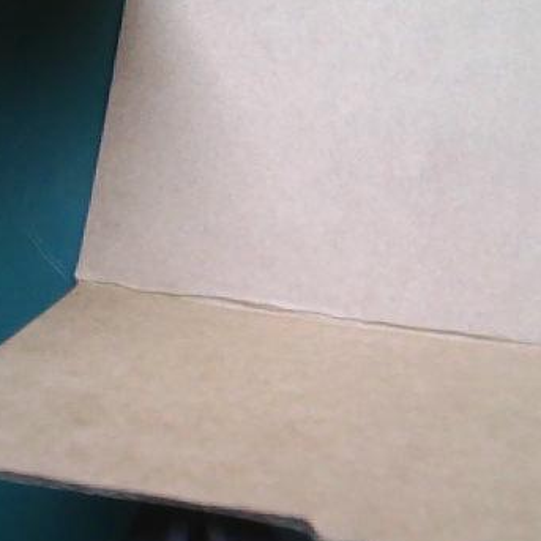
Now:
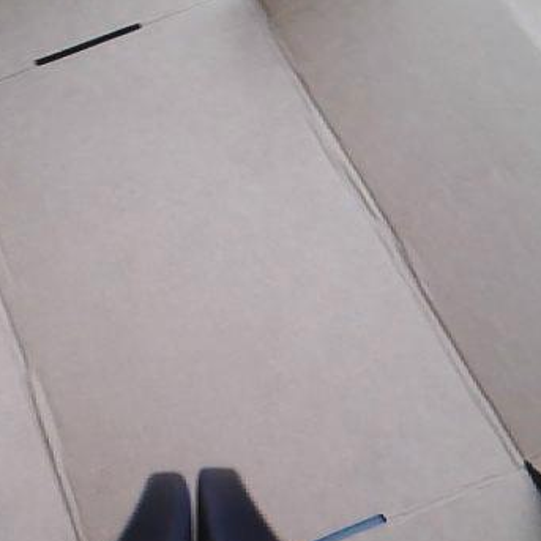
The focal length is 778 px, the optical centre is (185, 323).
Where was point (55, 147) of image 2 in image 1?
out of view
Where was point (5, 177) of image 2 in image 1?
out of view
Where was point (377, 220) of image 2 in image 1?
out of view
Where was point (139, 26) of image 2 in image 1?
out of view
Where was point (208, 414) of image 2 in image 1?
[152, 168]
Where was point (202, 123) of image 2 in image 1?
out of view
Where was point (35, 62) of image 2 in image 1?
out of view
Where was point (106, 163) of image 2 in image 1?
out of view
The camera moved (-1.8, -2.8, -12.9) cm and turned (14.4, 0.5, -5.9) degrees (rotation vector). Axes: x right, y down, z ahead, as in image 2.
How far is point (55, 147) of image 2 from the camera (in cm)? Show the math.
Match in image 1: out of view, so can't triangulate
Estimated depth ≈ 38.1 cm
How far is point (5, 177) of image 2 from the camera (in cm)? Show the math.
Match in image 1: out of view, so can't triangulate
Estimated depth ≈ 37.8 cm
